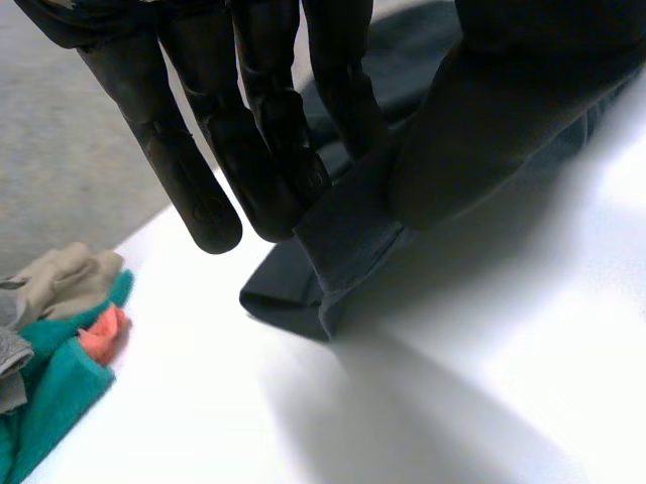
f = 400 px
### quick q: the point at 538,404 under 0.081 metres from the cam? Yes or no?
no

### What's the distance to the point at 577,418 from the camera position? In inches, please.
6.9 inches

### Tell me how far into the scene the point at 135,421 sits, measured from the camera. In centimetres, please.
28.8 centimetres

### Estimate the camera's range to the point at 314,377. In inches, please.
9.7 inches

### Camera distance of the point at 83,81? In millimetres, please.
580 millimetres

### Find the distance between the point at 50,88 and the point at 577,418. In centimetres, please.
70.5 centimetres

